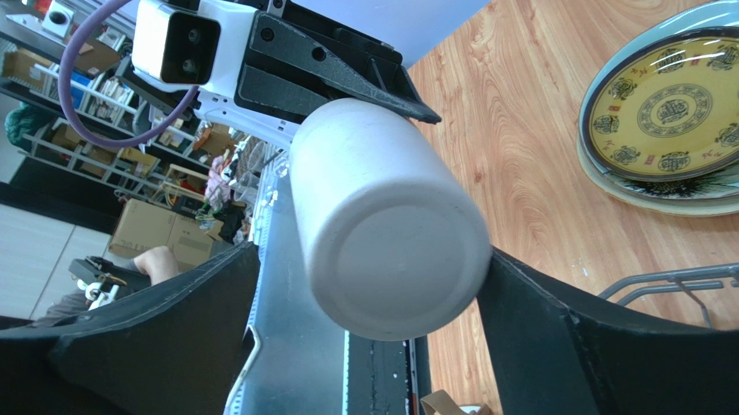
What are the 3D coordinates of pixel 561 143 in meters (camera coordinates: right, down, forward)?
(0.240, -0.076, 0.453)

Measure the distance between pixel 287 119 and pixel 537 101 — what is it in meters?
0.395

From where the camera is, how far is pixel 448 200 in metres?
0.110

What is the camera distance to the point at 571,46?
494 mm

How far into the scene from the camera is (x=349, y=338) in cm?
60.6

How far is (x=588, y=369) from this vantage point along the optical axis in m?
0.070

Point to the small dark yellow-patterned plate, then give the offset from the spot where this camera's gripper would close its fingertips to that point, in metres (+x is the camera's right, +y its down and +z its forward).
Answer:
(672, 108), offset (0.292, -0.110, 0.199)

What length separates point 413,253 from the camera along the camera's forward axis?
112 mm

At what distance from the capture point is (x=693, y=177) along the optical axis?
0.318 metres

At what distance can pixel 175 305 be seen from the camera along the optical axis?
0.086 metres

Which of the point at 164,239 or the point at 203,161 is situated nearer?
the point at 164,239

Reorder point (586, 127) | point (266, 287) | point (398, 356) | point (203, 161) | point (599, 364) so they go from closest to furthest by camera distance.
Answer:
point (599, 364) → point (586, 127) → point (398, 356) → point (266, 287) → point (203, 161)

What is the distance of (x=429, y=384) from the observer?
0.474 metres

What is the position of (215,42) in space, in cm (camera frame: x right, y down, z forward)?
(-9.1, -10.0, 22.4)

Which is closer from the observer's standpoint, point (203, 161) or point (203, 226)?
point (203, 226)

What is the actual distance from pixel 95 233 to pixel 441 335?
4354 mm

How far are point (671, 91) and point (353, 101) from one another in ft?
1.115

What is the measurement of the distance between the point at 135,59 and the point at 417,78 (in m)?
0.607
